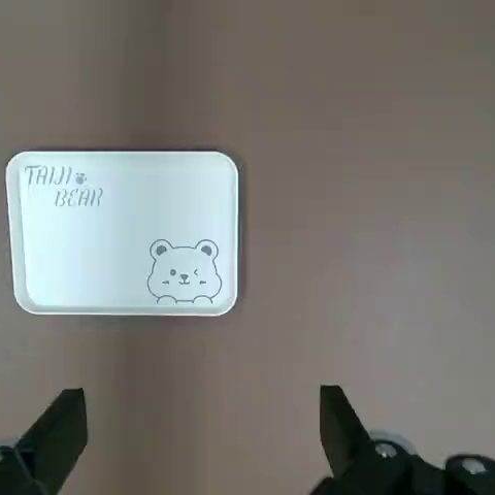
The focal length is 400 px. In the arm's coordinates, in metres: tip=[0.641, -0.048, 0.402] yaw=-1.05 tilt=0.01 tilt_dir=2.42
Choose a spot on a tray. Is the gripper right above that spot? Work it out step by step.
Tray: pixel (120, 232)
Where the gripper would land: (225, 255)
Error right in the image ≈ -0.143 m
Error up in the image ≈ 0.031 m
Image right, in the arm's axes = (cos(yaw), sin(yaw)) = (cos(-1.05), sin(-1.05)) = (0.498, -0.867)
Image up, in the arm's axes = (-sin(yaw), cos(yaw)) = (0.867, 0.498)
Move = error right * image right + error up * image up = -0.143 * (0.498, -0.867) + 0.031 * (0.867, 0.498) = (-0.044, 0.139) m
New position = tip + move = (0.641, -0.048) + (-0.044, 0.139) = (0.597, 0.091) m
Distance to move = sqrt((-0.044)^2 + 0.139^2) = 0.146 m
Lined up (within 0.02 m)? 0.146 >= 0.02, so no
